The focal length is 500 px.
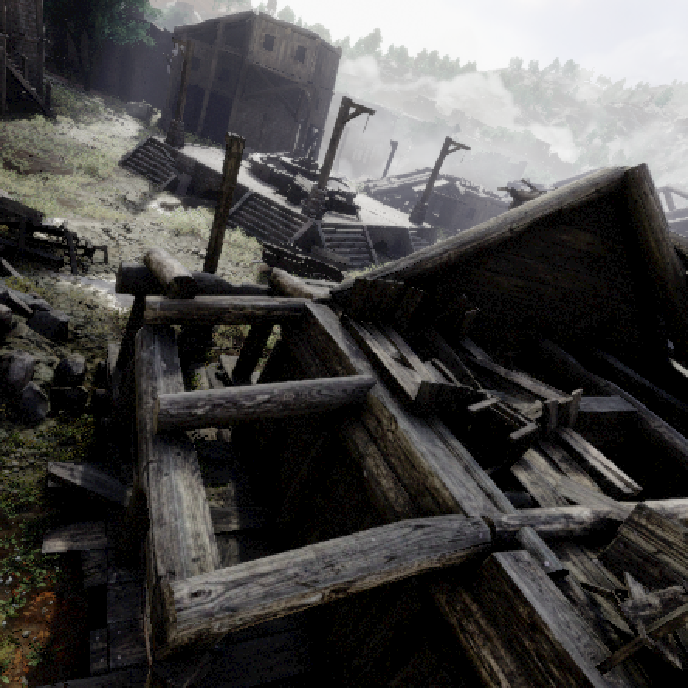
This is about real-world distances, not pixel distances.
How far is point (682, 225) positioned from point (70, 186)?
3468 cm

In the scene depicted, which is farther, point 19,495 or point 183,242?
point 183,242

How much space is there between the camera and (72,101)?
110 ft

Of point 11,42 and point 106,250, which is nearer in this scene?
point 106,250

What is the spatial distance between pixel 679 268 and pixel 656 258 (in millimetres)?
376

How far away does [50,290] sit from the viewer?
1207 cm

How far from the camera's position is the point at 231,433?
9.07 m

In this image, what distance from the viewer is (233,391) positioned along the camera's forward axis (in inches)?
206

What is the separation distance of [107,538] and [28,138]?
25274mm

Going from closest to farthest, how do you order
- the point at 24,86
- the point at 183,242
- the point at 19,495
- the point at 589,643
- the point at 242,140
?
the point at 589,643 < the point at 19,495 < the point at 242,140 < the point at 183,242 < the point at 24,86

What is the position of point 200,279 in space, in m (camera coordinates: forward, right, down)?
(9.09, -2.65, -1.15)

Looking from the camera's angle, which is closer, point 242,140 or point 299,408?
point 299,408

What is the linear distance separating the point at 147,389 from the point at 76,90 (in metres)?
44.0

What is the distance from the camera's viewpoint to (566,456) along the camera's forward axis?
6137 millimetres

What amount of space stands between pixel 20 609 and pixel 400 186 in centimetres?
4262

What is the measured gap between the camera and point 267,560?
136 inches

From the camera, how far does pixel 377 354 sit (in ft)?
20.3

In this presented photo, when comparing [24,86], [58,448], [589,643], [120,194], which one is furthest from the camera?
[24,86]

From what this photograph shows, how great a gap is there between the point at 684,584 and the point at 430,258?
5.64 metres

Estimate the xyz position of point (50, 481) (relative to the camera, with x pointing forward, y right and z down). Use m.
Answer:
(6.62, -4.14, 1.94)

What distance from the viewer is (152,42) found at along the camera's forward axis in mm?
43231

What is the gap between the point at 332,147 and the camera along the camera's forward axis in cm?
2119

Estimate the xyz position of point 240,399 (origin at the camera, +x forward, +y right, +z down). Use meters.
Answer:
(5.19, -1.11, 0.60)
